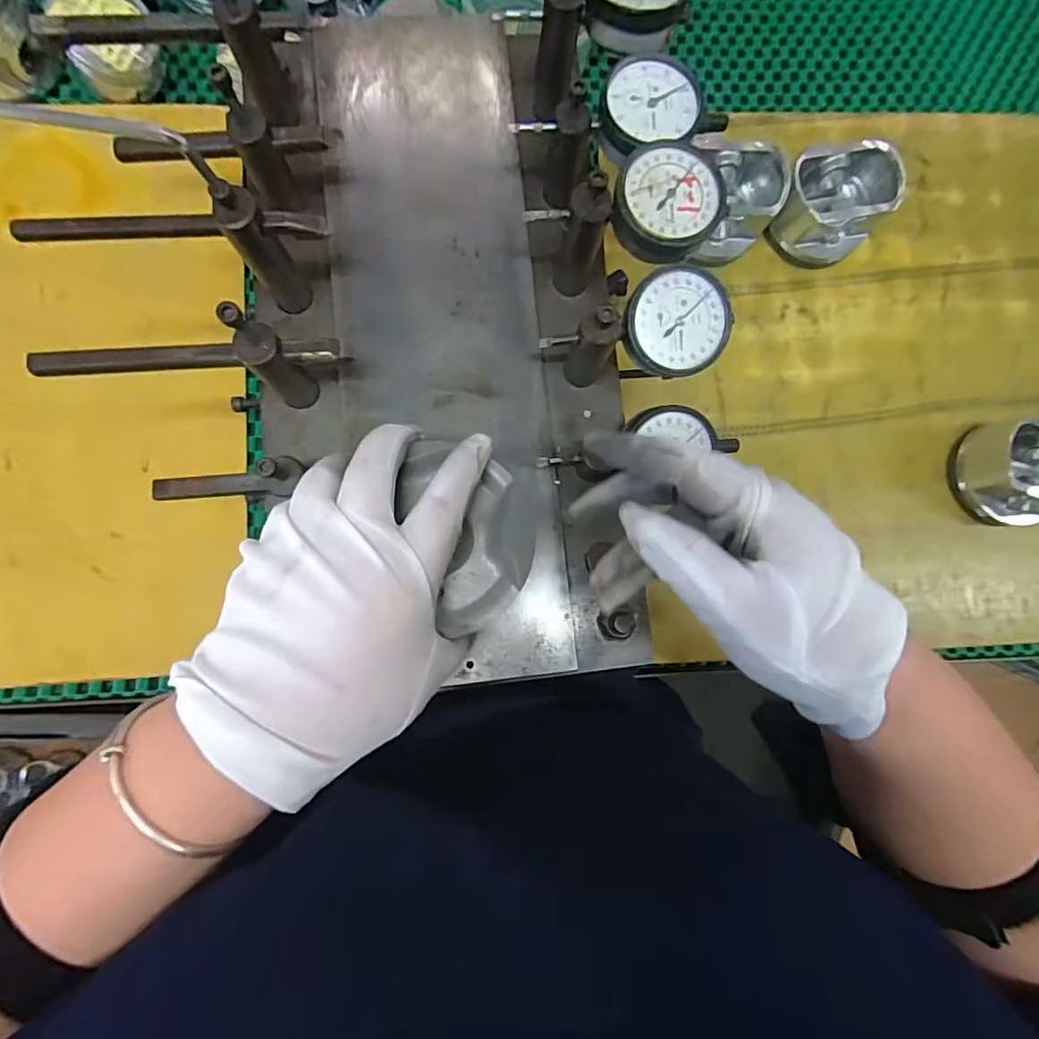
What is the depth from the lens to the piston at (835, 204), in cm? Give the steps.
Edges: (777, 253), (893, 146)
Actual span across the line of sight ≈ 14.4 cm
Apparent span = √((893 − 777)² + (253 − 146)²) = 158 px
Focal length ≈ 540 px
Distance from the camera = focal length × actual span / apparent span = 540 × 14.4 / 158 = 49.2 cm
